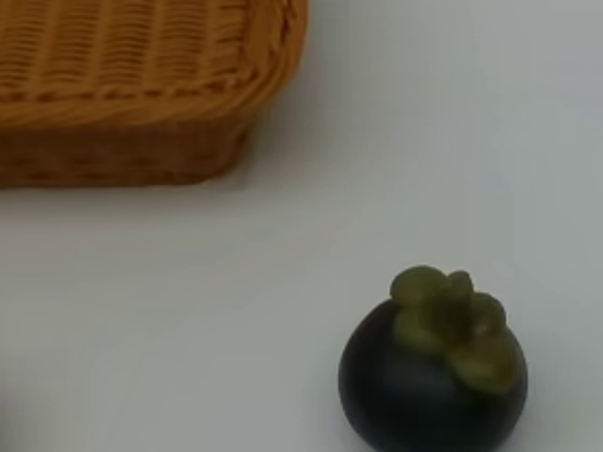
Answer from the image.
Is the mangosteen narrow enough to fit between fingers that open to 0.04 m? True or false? false
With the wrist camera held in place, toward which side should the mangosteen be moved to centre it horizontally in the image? left
